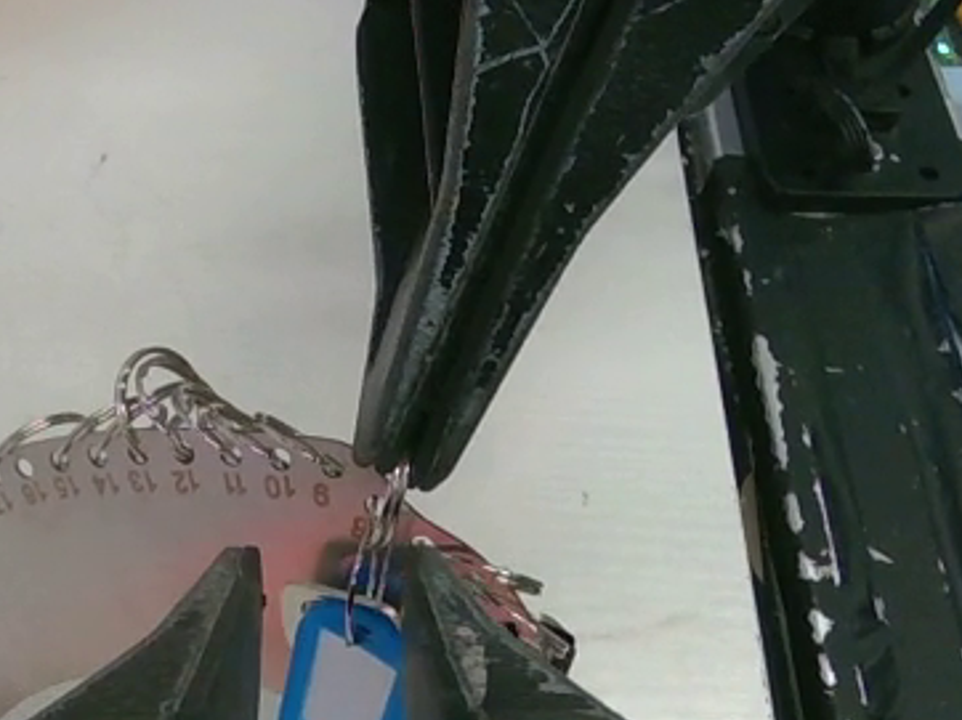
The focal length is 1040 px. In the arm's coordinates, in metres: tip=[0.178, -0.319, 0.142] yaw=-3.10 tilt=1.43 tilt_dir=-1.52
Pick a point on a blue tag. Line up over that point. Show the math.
Blue tag: at (341, 702)
Going straight down, the gripper lands at: (335, 611)
Offset right in the picture ~ 0.001 m
Offset up in the picture ~ -0.011 m
Picture right, in the arm's axes = (cos(yaw), sin(yaw)) = (cos(-3.10), sin(-3.10)) = (-0.999, -0.042)
Picture up, in the arm's axes = (-sin(yaw), cos(yaw)) = (0.042, -0.999)
Move = offset right * picture right + offset up * picture up = 0.001 * (-0.999, -0.042) + (-0.011) * (0.042, -0.999) = (-0.001, 0.011) m
New position = tip + move = (0.178, -0.319) + (-0.001, 0.011) = (0.177, -0.308) m
Distance to move = sqrt((-0.001)**2 + 0.011**2) = 0.011 m
Lined up to begin with (within 0.02 m)? 0.011 < 0.02, so yes
